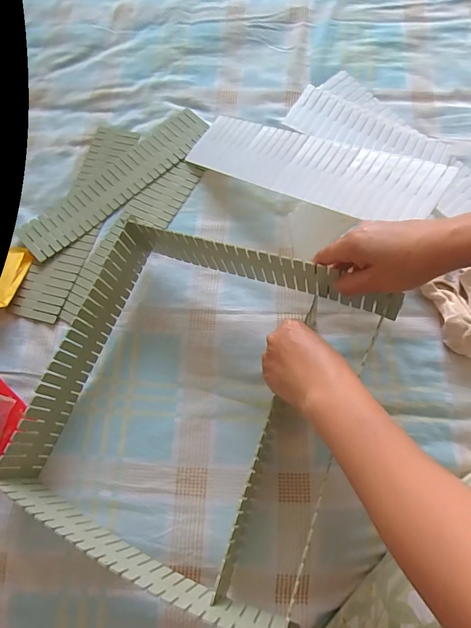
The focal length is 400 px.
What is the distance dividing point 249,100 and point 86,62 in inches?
11.06

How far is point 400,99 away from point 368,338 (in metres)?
0.40

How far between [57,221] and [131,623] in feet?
1.61

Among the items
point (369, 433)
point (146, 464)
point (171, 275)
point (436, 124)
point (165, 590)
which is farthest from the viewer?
point (436, 124)

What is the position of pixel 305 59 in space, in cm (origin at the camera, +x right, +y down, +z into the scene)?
(11.3, -41.4, 65.0)

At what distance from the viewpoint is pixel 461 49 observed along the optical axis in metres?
0.66

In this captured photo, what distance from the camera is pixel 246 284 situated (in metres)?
0.51

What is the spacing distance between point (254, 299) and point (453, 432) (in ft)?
0.90

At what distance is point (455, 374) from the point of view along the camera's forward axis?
18.49 inches

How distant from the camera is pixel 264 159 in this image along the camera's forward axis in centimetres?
52.7

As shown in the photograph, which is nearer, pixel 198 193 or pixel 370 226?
pixel 370 226

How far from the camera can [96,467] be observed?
1.426 feet

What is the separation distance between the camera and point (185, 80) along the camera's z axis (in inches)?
25.25

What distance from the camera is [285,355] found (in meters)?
0.36

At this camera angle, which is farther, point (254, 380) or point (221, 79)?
point (221, 79)

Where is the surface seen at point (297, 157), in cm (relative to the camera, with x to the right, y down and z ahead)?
(7.9, -20.0, 50.8)

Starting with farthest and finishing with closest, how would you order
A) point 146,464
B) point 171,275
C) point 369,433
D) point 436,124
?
point 436,124
point 171,275
point 146,464
point 369,433

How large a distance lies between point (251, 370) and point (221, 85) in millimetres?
464

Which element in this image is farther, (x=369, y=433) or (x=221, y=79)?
(x=221, y=79)

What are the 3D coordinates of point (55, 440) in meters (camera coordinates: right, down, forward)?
(-0.203, 0.142, 0.450)

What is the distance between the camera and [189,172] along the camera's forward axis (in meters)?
0.58

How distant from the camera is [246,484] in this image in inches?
16.85

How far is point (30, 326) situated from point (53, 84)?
413 mm
